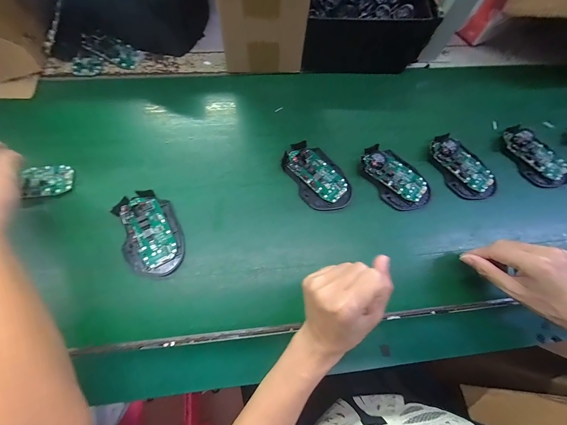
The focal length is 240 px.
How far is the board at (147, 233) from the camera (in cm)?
32.0
